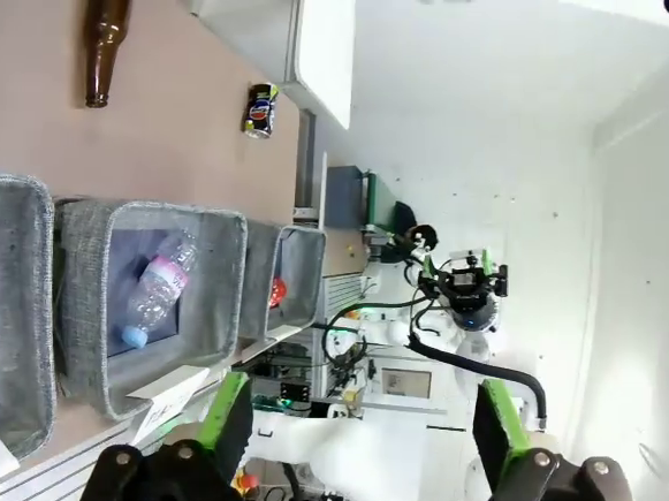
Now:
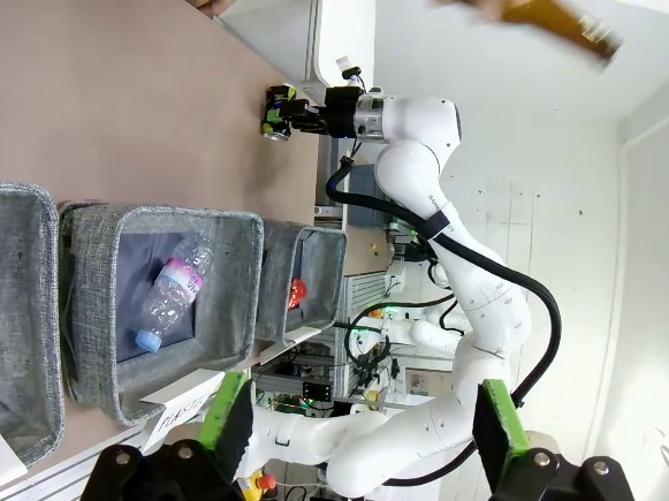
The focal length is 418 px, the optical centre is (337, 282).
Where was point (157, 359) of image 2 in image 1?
[143, 355]
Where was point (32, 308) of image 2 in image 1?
[25, 300]
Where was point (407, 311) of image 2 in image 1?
[383, 312]
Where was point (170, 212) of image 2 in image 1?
[159, 208]
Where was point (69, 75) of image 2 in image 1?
[62, 70]
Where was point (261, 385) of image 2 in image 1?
hidden
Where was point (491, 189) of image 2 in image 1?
[466, 192]
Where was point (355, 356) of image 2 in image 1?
[332, 356]
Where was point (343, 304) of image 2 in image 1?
[321, 305]
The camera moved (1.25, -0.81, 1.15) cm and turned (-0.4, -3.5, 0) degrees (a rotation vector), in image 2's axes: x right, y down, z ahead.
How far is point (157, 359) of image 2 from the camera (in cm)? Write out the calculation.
Match in image 1: (143, 355)
Lens distortion: too large to triangulate
Estimated depth ≈ 53.0 cm
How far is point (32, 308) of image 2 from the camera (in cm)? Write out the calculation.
Match in image 1: (25, 300)
Lens distortion: too large to triangulate
Estimated depth ≈ 28.4 cm
